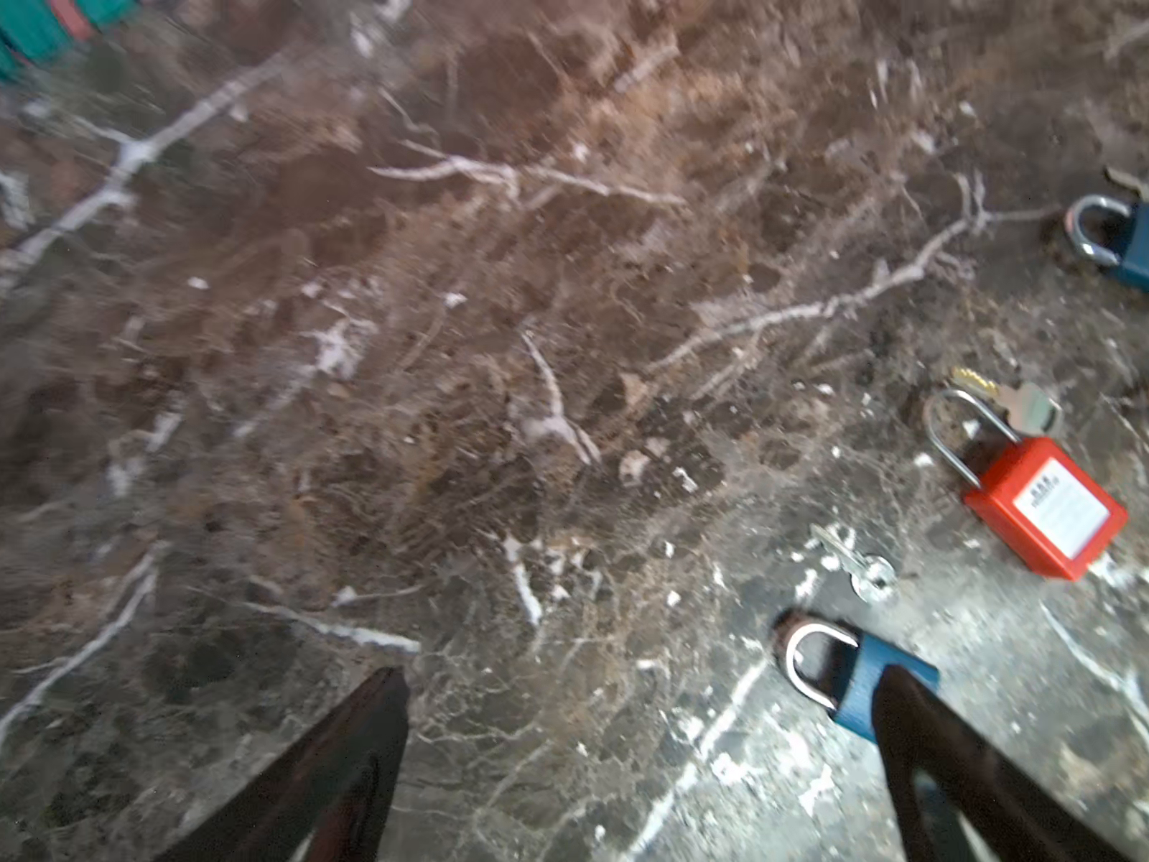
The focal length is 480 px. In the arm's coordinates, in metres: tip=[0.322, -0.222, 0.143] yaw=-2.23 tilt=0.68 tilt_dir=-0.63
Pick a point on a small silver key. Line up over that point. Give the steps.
Small silver key: at (865, 570)
Spot straight below the gripper: (636, 600)
Offset right in the image ~ 0.105 m
Offset up in the image ~ 0.012 m
Image right, in the arm's axes = (cos(yaw), sin(yaw)) = (cos(-2.23), sin(-2.23)) = (-0.612, -0.790)
Image up, in the arm's axes = (-sin(yaw), cos(yaw)) = (0.790, -0.612)
Move = offset right * image right + offset up * image up = 0.105 * (-0.612, -0.790) + 0.012 * (0.790, -0.612) = (-0.055, -0.090) m
Target = tip + move = (0.322, -0.222) + (-0.055, -0.090) = (0.267, -0.312) m
Length of the move = sqrt((-0.055)**2 + (-0.090)**2) = 0.105 m
Already lined up (within 0.02 m)? 0.105 >= 0.02, so no
